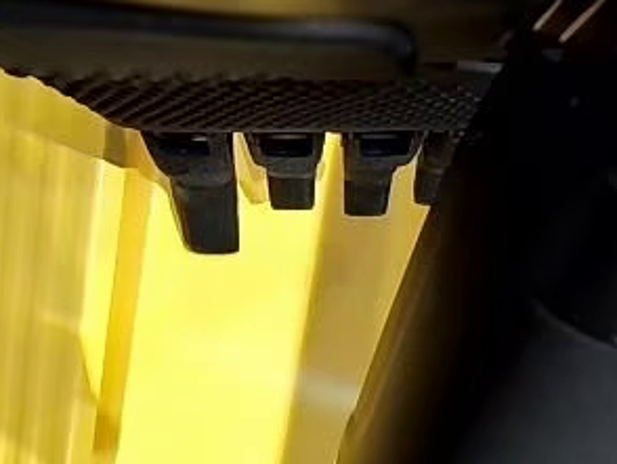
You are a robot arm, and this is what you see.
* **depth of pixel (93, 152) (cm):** 13.2
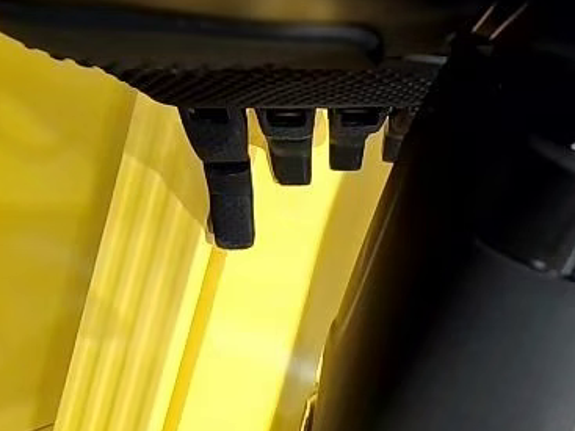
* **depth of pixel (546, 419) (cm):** 7.0
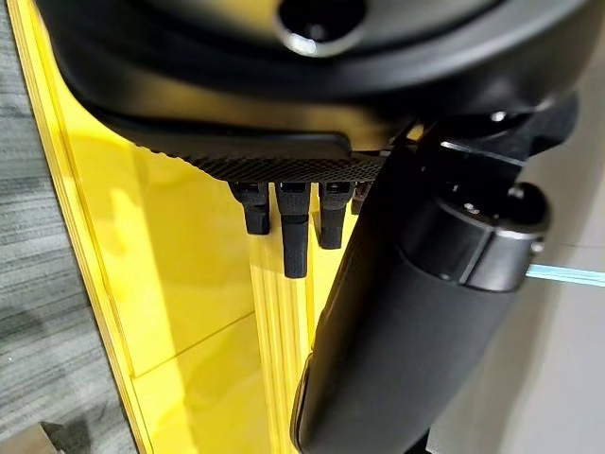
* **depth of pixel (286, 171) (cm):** 8.8
